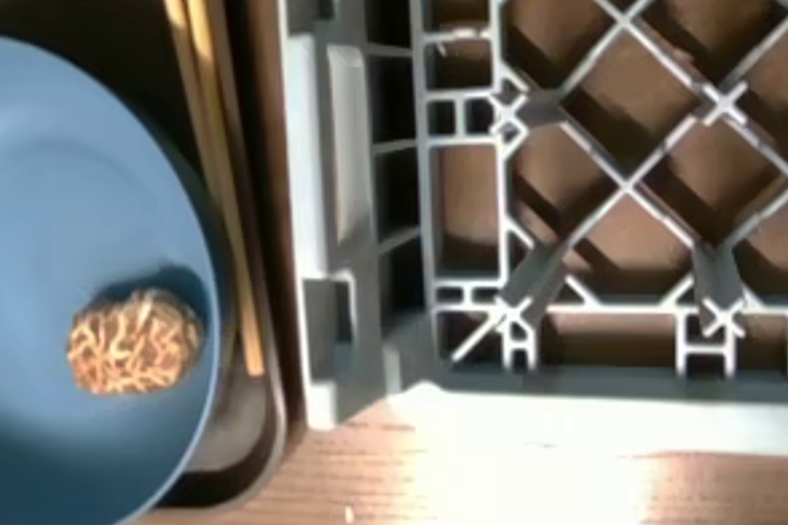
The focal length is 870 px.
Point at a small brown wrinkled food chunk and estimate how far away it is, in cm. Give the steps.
Location: (138, 338)
Endpoints: (135, 293), (135, 392)
Size in pixels = 392 - 293 = 99 px
True size ≈ 4.0 cm
Distance from the camera = focal length · true size / size in pixels = 870 · 4.0 / 99 = 35.2 cm
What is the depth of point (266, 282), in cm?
35.3
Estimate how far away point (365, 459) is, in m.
0.357
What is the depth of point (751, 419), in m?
0.282
